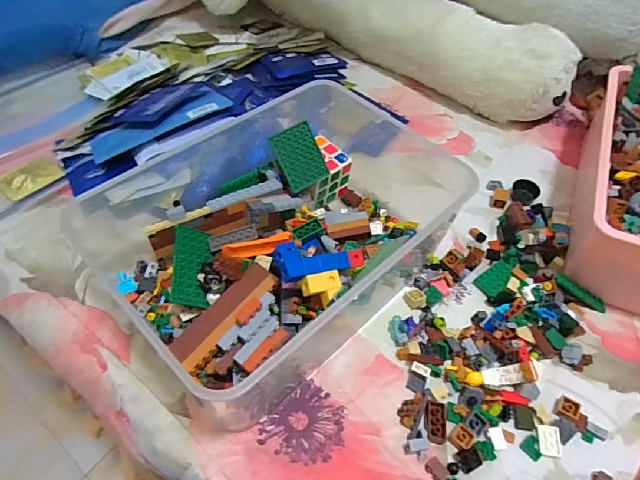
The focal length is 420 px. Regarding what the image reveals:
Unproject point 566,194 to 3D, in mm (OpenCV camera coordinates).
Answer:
(321, -59, 552)

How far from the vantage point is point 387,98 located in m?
0.65

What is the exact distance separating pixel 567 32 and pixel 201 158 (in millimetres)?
540

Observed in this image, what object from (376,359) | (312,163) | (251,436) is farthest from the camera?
(312,163)

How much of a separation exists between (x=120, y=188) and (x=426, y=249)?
1.121 feet

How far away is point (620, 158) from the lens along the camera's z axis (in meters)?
0.48

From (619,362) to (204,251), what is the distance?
41.1cm

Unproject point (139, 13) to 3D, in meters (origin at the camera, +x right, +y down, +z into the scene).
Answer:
(-0.290, -0.364, 0.681)

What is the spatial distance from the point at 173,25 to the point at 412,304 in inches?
25.20

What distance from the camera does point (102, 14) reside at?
662 millimetres

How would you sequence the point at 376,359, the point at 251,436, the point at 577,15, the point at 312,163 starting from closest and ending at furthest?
1. the point at 251,436
2. the point at 376,359
3. the point at 312,163
4. the point at 577,15

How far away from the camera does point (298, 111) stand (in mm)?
569

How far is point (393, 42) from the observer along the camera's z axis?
635 millimetres

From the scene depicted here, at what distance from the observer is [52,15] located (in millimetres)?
626

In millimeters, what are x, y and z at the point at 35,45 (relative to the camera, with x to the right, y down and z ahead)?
(-414, -283, 618)

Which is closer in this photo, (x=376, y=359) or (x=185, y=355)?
(x=185, y=355)

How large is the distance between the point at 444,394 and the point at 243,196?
270 mm

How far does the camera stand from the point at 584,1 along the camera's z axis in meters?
0.57

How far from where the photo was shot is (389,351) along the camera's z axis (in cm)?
40.3

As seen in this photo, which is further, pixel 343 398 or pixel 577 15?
pixel 577 15

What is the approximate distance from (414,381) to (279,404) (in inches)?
4.84

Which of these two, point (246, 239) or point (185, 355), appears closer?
point (185, 355)

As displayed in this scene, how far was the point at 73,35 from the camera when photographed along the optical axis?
646 millimetres
